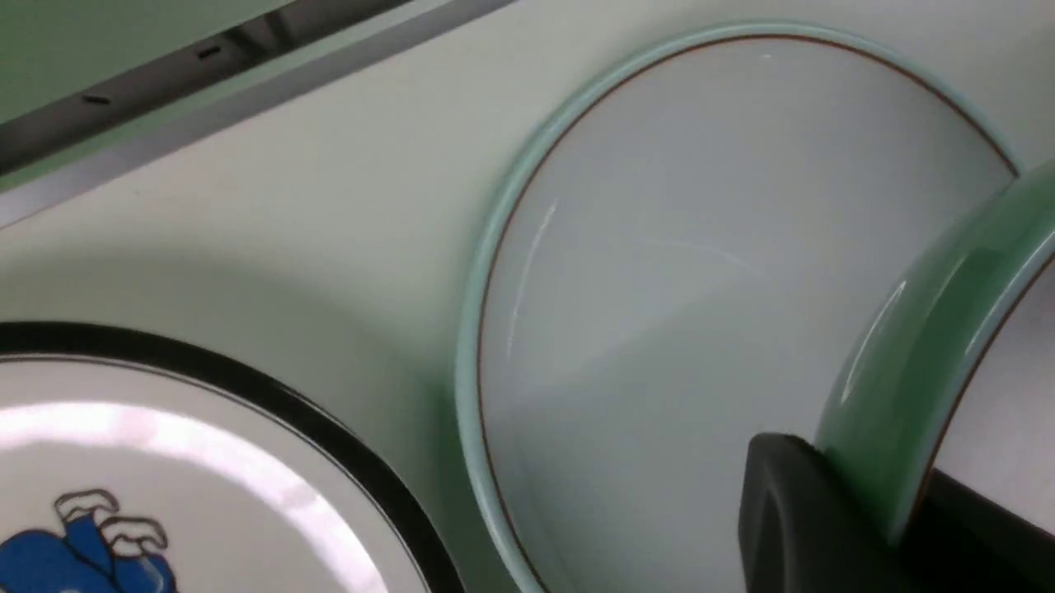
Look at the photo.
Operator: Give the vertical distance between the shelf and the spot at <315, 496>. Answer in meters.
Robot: 0.017 meters
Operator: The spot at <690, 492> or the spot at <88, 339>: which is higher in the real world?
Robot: the spot at <88, 339>
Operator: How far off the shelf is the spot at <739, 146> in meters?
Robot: 0.000 meters
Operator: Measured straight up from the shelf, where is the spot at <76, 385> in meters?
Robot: 0.021 meters
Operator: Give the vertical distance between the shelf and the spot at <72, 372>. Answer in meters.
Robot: 0.023 meters
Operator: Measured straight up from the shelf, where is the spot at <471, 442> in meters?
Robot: 0.016 meters
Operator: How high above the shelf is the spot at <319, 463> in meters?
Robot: 0.022 meters
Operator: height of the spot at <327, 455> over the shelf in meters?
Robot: 0.023 meters
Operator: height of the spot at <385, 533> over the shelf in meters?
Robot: 0.021 meters
